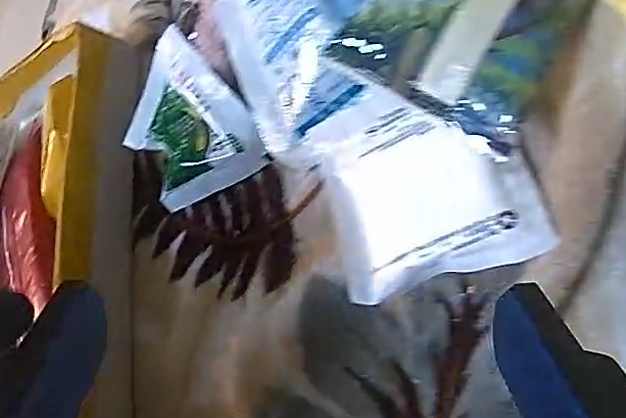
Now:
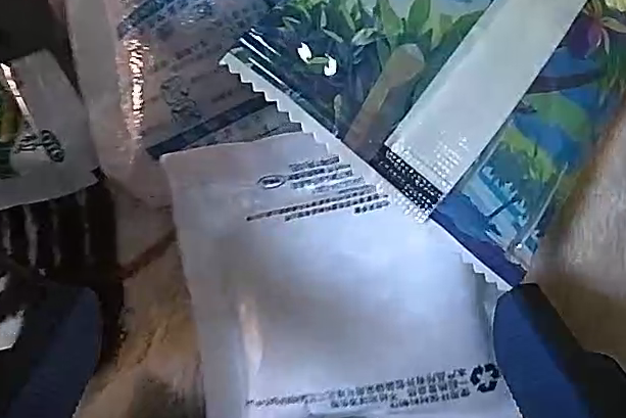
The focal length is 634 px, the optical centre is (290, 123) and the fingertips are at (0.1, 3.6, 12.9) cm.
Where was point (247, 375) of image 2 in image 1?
[370, 256]
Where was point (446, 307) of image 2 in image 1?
[476, 180]
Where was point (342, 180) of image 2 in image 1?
[410, 120]
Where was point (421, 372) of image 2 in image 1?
[468, 222]
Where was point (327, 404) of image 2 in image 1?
[416, 257]
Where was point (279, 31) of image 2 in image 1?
[347, 38]
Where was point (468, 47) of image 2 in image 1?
[454, 22]
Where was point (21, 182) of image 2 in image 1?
[216, 174]
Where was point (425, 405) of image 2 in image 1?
[475, 245]
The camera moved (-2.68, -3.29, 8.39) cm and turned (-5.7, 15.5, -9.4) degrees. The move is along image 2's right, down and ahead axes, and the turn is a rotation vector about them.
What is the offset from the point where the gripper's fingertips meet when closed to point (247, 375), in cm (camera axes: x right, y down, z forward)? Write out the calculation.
Same point in image 1: (370, 256)
Lens distortion: noticeable, but triangulation still works here
Without the rotation = (370, 256) rotated by (5.7, -15.5, 9.4) degrees = (181, 189)
Disparity in y = 189 - 375 = -186 px
Pixels from centre = 189 - 123 = 66 px
Depth = (focal length * move down - pixels from centre * move ahead) / disparity = (634 * (-3.29) - 66 * 8.39) / (-186) = (-2085.86 - 553.74) / (-186) = -2639.6 / (-186) = 14.2 cm
Right of the camera ≈ -1.0 cm
Down from the camera ≈ 6.0 cm
From the fingertips = (right, down, depth) - fingertips = (-1.0, 6.0, 14.2) - (0.1, 3.6, 12.9) = (-1.1, 2.4, 1.3) cm
If I closed now, would that point be between the fingertips? no
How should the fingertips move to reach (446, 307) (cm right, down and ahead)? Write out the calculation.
Same point in image 1: (476, 180)
Lens distortion: small
Without the rotation = (476, 180) rotated by (5.7, -15.5, 9.4) degrees = (293, 130)
Disparity in y = 130 - 307 = -177 px
Pixels from centre = 130 - 123 = 7 px
Depth = (focal length * move down - pixels from centre * move ahead) / disparity = (634 * (-3.29) - 7 * 8.39) / (-177) = (-2085.86 - 58.73) / (-177) = -2144.59 / (-177) = 12.1 cm
Right of the camera ≈ 3.2 cm
Down from the camera ≈ 3.7 cm
From the fingertips = (right, down, depth) - fingertips = (3.2, 3.7, 12.1) - (0.1, 3.6, 12.9) = (3.1, 0.1, -0.8) cm
If I closed now, would that point be between the fingertips? maybe
